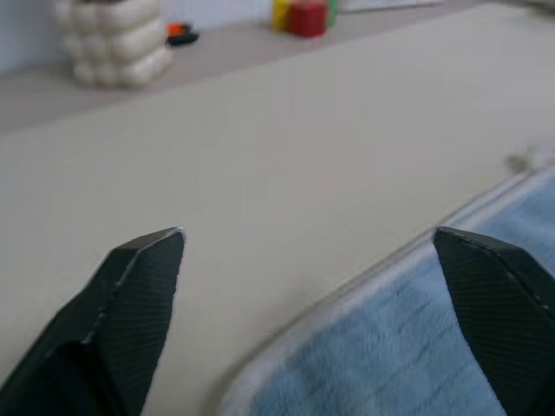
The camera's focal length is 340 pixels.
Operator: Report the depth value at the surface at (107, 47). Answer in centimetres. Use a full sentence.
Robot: In this image, the depth of the surface at (107, 47) is roughly 34.2 centimetres.
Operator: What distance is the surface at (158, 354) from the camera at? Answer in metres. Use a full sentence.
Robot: The camera is separated from the surface at (158, 354) by 0.079 metres.
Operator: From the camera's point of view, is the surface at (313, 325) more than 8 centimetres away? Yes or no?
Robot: Yes
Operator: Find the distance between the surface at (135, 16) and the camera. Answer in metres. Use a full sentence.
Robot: The surface at (135, 16) has a depth from the camera of 0.340 metres.
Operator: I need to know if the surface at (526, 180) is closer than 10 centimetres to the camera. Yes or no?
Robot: No
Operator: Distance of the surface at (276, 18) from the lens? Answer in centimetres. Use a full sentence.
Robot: The camera is separated from the surface at (276, 18) by 49.6 centimetres.
